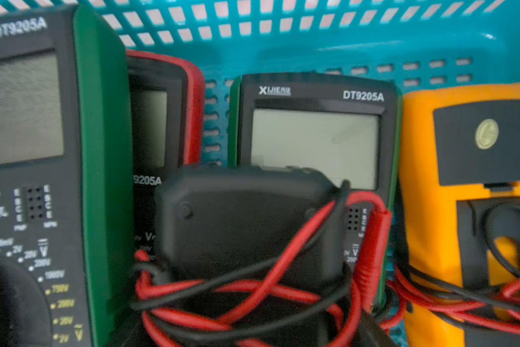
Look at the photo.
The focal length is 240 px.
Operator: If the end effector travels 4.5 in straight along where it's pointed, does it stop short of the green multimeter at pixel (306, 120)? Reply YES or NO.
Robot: NO
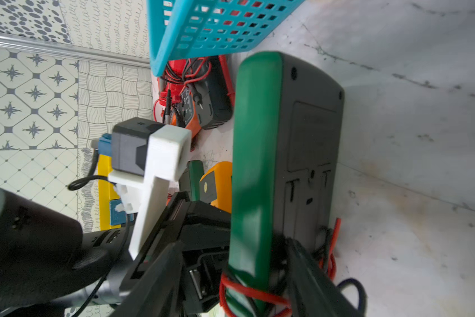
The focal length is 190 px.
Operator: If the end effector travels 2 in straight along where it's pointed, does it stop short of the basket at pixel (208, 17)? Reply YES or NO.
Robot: YES
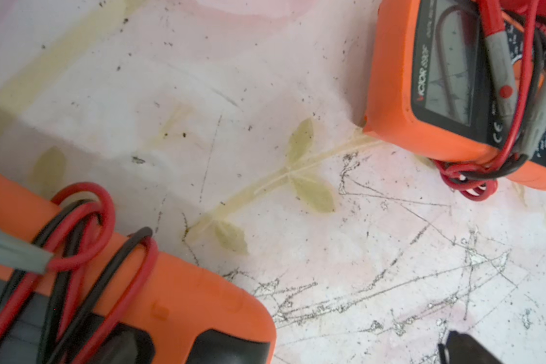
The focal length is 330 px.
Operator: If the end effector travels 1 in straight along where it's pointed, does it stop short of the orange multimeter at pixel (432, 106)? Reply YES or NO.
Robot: YES
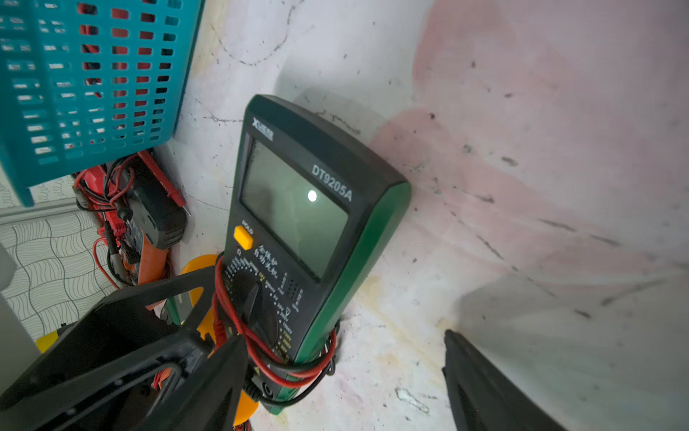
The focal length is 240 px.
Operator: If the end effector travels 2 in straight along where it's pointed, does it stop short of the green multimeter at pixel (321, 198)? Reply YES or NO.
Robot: NO
